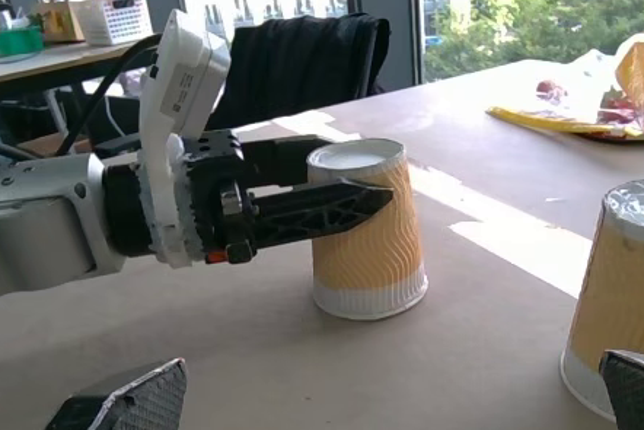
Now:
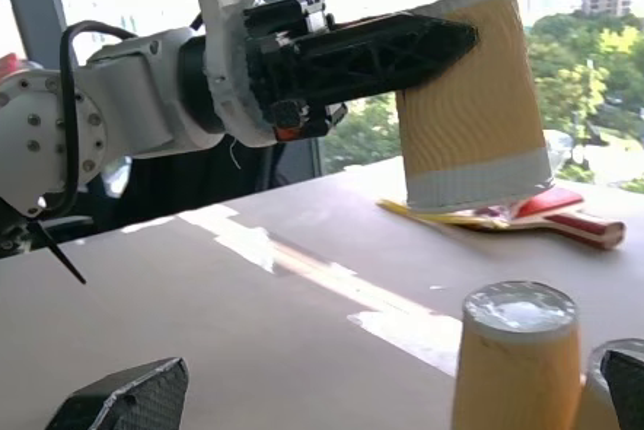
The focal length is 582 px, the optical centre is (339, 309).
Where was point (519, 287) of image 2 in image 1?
out of view
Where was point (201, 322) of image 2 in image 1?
hidden
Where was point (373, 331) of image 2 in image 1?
[478, 242]
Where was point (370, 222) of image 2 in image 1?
[479, 130]
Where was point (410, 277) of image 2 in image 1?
[522, 187]
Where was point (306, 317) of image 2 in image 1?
hidden
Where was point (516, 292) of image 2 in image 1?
out of view
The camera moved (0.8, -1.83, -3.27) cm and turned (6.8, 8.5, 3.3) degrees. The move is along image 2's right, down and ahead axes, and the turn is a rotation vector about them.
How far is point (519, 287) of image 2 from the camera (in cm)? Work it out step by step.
Same point in image 1: out of view, so can't triangulate
Estimated depth ≈ 28.0 cm
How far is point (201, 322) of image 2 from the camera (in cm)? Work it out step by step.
Same point in image 1: hidden, so can't triangulate
Estimated depth ≈ 47.0 cm
